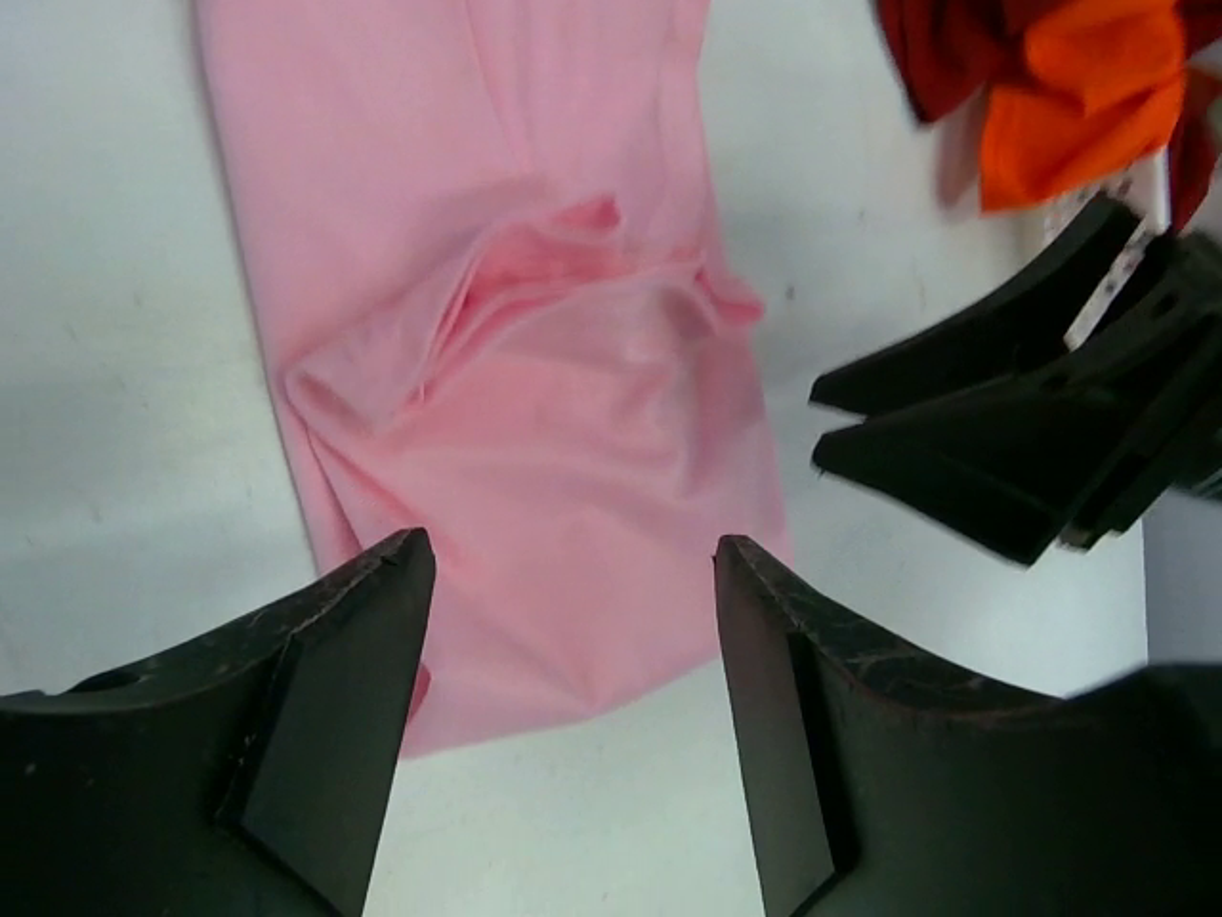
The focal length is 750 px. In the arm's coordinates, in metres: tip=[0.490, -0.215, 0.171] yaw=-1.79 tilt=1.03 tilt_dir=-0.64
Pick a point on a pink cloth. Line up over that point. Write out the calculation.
Pink cloth: pixel (503, 314)
Going straight down, the gripper lands at: (360, 518)
Offset right in the picture ≈ 0.044 m
Offset up in the picture ≈ 0.074 m
Picture right, in the arm's axes = (cos(yaw), sin(yaw)) = (cos(-1.79), sin(-1.79)) = (-0.217, -0.976)
Picture up, in the arm's axes = (-sin(yaw), cos(yaw)) = (0.976, -0.217)
Move = offset right · picture right + offset up · picture up = 0.044 · (-0.217, -0.976) + 0.074 · (0.976, -0.217) = (0.063, -0.059) m
Target = tip + move = (0.490, -0.215) + (0.063, -0.059) = (0.553, -0.274) m
Length of the move = √(0.063² + (-0.059)²) = 0.086 m
Already lined up (within 0.02 m)? 0.086 ≥ 0.02, so no
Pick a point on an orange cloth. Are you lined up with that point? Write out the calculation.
Orange cloth: pixel (1096, 104)
Going straight down, the gripper lands at: (360, 518)
Offset right in the picture ≈ 0.366 m
Offset up in the picture ≈ 0.217 m
Picture right, in the arm's axes = (cos(yaw), sin(yaw)) = (cos(-1.79), sin(-1.79)) = (-0.217, -0.976)
Picture up, in the arm's axes = (-sin(yaw), cos(yaw)) = (0.976, -0.217)
Move = offset right · picture right + offset up · picture up = 0.366 · (-0.217, -0.976) + 0.217 · (0.976, -0.217) = (0.132, -0.404) m
Target = tip + move = (0.490, -0.215) + (0.132, -0.404) = (0.622, -0.619) m
Length of the move = √(0.132² + (-0.404)²) = 0.425 m
Lined up (within 0.02 m)? 0.425 ≥ 0.02, so no
